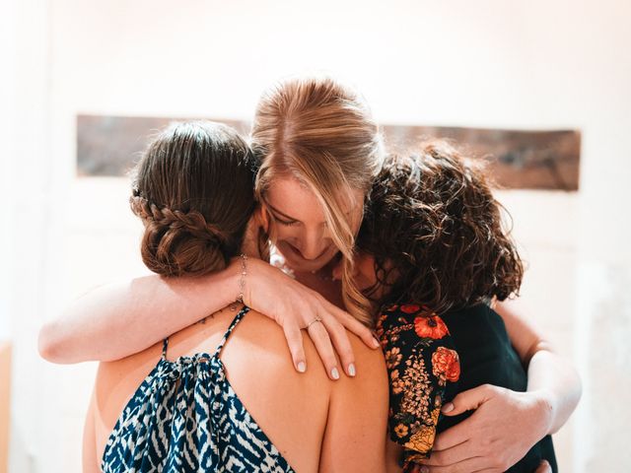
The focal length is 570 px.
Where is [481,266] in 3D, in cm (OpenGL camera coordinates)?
(35, -6, -119)

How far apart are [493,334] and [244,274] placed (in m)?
0.53

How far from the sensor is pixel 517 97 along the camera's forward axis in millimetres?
2490

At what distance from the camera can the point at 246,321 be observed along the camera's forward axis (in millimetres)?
1015

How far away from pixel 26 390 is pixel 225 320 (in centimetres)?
182

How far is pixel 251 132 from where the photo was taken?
1204 mm

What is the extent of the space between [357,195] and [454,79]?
152 centimetres

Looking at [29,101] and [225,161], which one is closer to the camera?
[225,161]

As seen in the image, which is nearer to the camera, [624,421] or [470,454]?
[470,454]

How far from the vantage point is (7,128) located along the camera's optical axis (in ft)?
7.57

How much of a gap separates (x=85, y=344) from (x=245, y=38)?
1732mm

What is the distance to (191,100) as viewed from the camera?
95.7 inches

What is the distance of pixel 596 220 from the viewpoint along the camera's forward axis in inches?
101

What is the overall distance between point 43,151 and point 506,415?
209 centimetres

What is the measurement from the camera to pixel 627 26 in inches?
97.3

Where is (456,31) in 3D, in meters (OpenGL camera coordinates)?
(0.61, 0.88, -2.43)

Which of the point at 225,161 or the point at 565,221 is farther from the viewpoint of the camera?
the point at 565,221

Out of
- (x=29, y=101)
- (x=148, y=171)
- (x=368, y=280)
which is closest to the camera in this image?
(x=148, y=171)

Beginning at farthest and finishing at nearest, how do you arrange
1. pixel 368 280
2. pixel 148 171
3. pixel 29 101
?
1. pixel 29 101
2. pixel 368 280
3. pixel 148 171

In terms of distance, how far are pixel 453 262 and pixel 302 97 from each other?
45 cm

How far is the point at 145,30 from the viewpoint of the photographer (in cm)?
239

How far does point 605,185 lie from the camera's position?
100 inches

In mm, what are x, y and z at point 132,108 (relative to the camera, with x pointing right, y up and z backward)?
(-784, 547, -2424)
